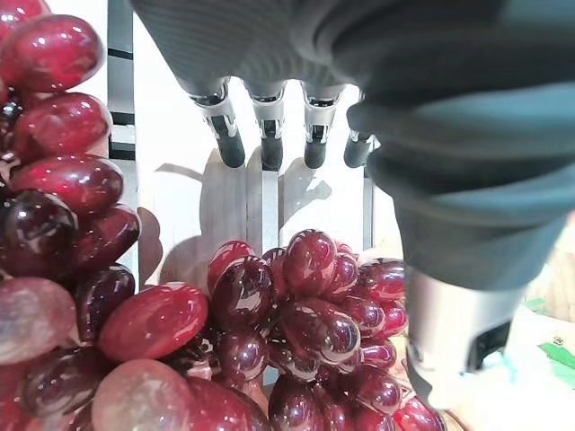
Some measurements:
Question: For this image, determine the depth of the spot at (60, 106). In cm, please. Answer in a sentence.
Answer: The z-distance from the camera to the spot at (60, 106) is 9.0 centimetres.

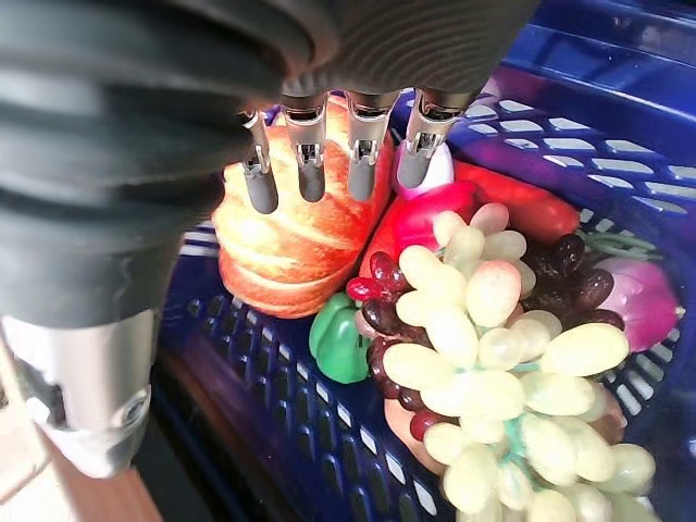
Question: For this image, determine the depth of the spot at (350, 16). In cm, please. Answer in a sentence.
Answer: The z-distance from the camera to the spot at (350, 16) is 6.1 centimetres.

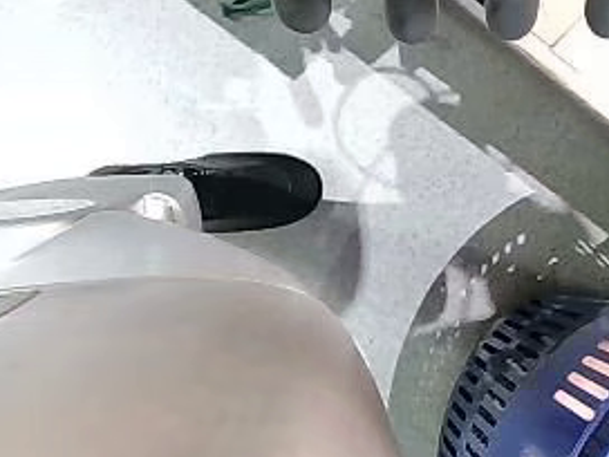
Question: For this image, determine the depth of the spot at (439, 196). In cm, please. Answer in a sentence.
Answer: The z-distance from the camera to the spot at (439, 196) is 68.4 centimetres.

